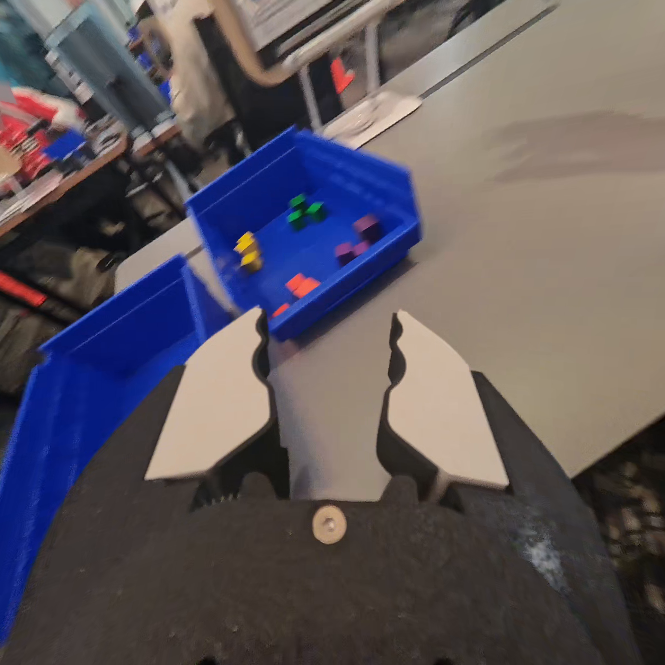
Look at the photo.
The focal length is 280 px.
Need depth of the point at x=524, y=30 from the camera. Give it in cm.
55.8

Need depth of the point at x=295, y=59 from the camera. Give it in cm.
44.1

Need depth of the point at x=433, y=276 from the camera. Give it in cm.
31.8

